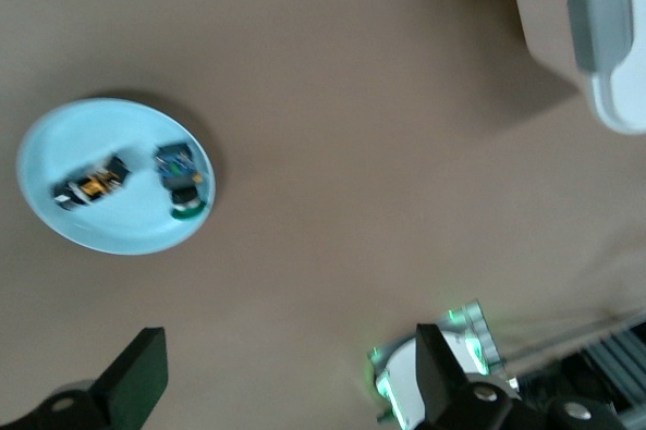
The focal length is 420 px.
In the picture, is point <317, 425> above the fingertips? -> no
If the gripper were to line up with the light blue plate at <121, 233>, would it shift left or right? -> left
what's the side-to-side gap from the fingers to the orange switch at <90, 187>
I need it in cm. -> left: 21.6 cm
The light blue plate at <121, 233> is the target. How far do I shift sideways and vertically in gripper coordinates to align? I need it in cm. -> left: 22.0 cm and down: 3.5 cm
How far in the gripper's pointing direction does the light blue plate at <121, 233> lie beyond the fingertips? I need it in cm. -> 32.0 cm
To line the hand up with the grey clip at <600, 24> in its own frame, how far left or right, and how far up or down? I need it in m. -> right: 0.206 m and up: 0.154 m
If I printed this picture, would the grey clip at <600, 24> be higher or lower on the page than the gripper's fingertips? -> higher
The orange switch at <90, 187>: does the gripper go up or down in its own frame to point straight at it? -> up
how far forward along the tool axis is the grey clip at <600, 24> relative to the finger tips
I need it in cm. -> 14.2 cm
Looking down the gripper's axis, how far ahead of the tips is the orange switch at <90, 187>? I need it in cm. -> 25.1 cm
